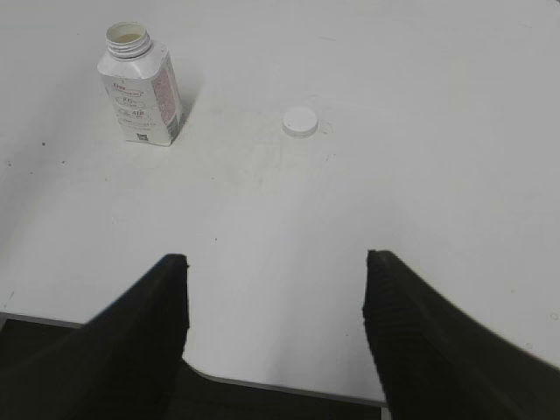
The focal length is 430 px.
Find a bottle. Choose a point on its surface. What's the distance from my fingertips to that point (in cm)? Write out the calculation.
Where the fingertips would meet: at (277, 284), depth ≈ 12.1 cm
Bottle: at (135, 67), depth ≈ 39.1 cm
Ahead = object depth - fingertip depth = 39.1 - 12.1 = 27.0 cm
Right of the fingertips ≈ -13.2 cm
Down from the fingertips ≈ -14.0 cm
Distance = √(ahead² + right² + down²) = √(27.0² + (-13.2)² + (-14.0)²) = 33.2 cm
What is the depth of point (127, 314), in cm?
8.6
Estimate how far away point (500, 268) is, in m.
0.372
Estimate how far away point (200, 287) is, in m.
0.366
